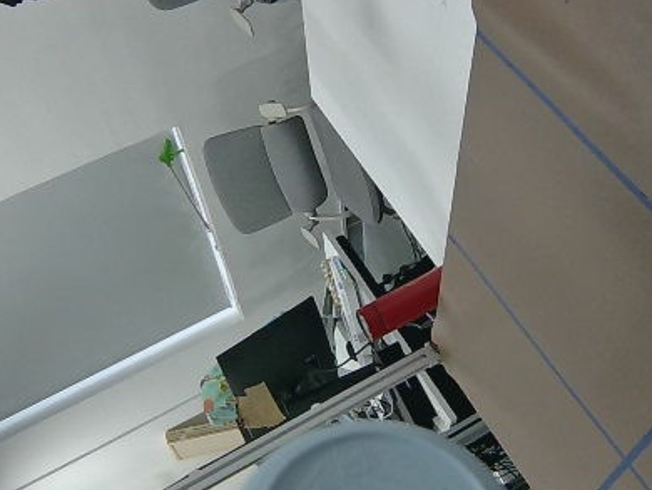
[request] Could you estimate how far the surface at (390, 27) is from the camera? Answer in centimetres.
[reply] approximately 126.8 centimetres
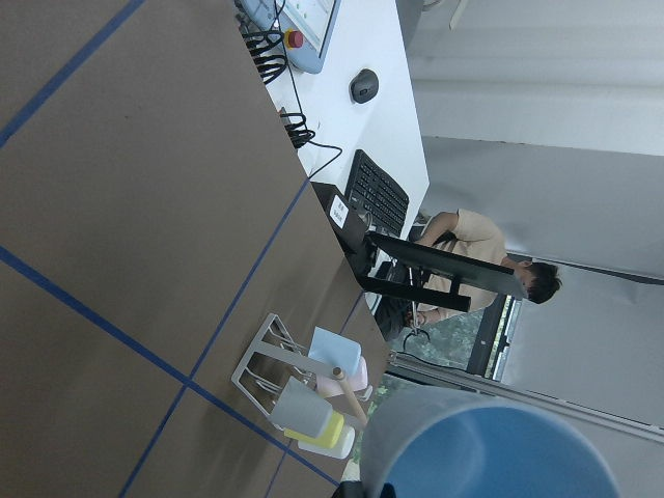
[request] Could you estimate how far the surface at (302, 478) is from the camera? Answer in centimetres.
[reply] approximately 108.1 centimetres
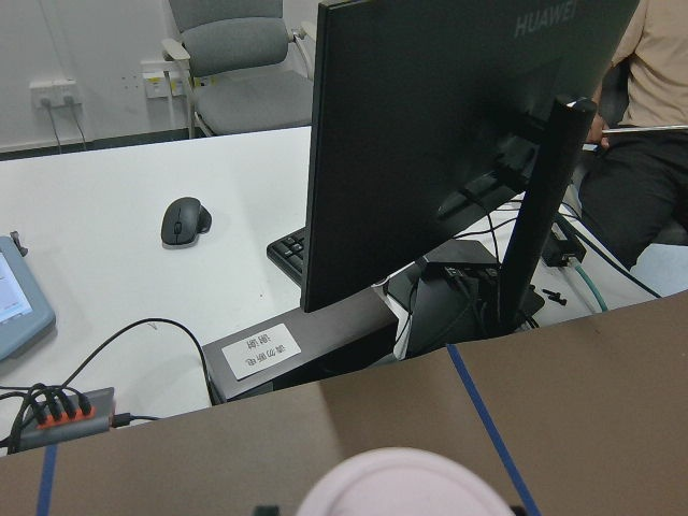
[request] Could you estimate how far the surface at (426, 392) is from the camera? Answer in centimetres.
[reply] approximately 50.3 centimetres
